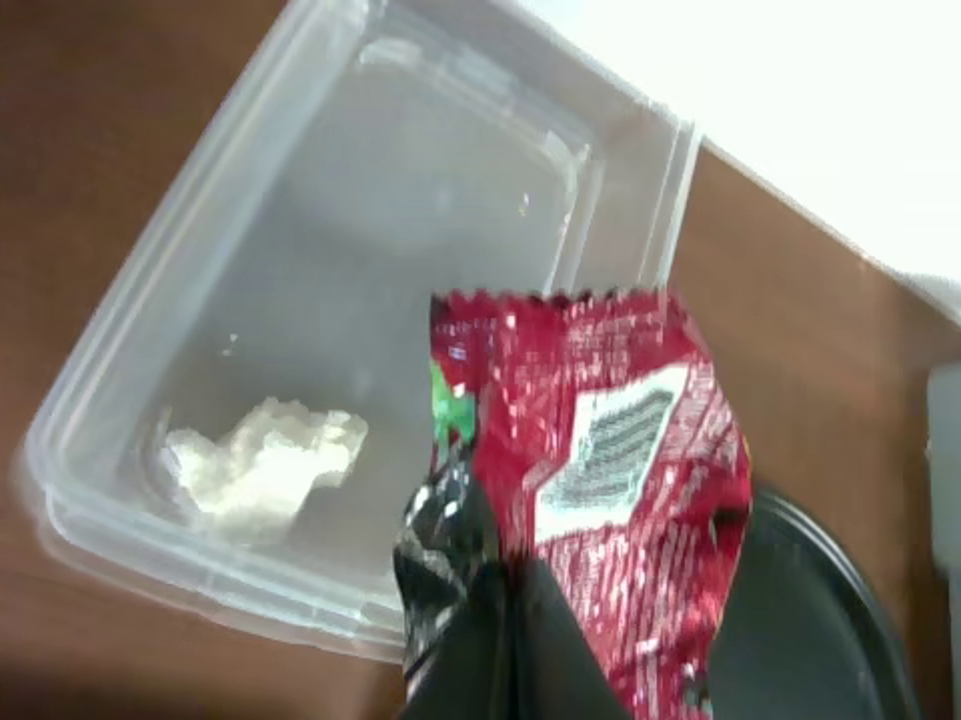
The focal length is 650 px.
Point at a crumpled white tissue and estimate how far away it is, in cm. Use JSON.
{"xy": [259, 459], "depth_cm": 28.7}
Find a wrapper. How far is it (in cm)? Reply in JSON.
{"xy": [609, 471], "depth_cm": 10.6}
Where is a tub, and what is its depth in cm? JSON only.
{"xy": [379, 221], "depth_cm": 35.3}
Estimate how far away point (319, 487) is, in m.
0.307
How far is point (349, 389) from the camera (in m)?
0.325
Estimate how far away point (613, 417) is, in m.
0.106
